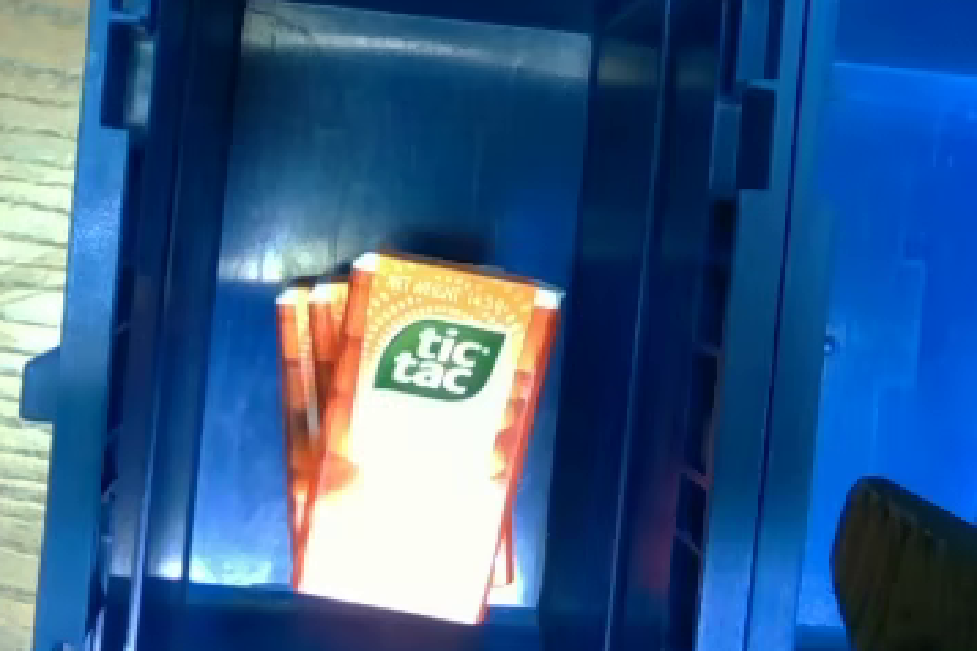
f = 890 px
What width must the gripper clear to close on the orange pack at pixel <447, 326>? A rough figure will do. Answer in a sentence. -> For the orange pack at pixel <447, 326>, the width is 3 cm.
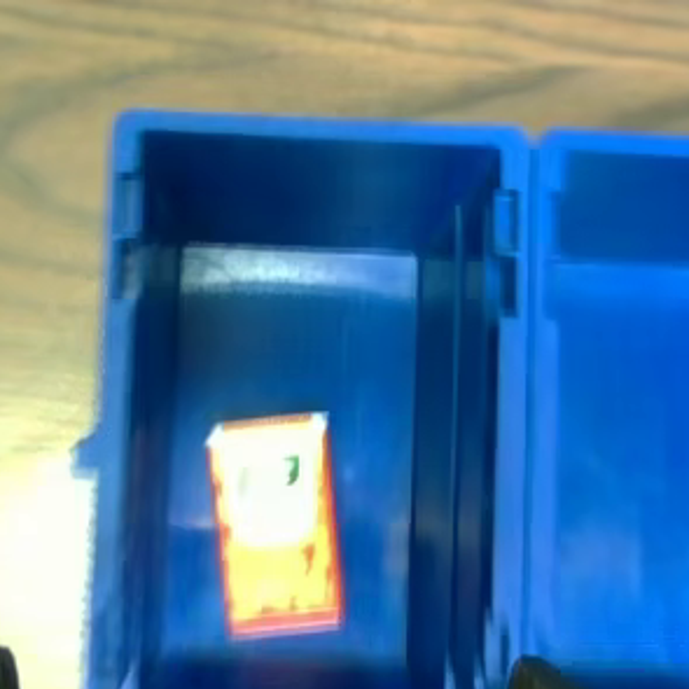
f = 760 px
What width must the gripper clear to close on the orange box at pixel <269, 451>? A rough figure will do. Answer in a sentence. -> For the orange box at pixel <269, 451>, the width is 3 cm.
